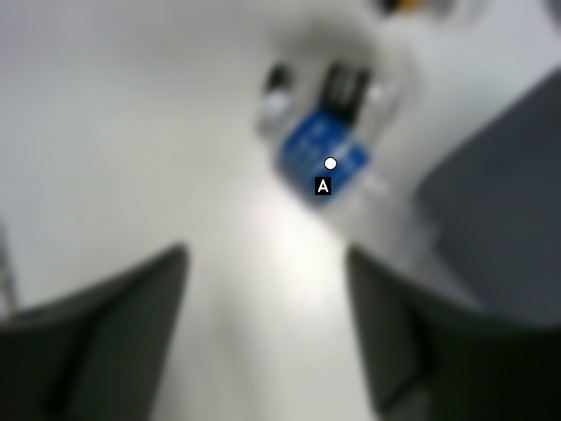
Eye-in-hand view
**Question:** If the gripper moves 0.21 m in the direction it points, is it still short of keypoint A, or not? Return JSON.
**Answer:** {"result": false}

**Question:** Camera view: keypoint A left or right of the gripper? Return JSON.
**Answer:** {"result": "right"}

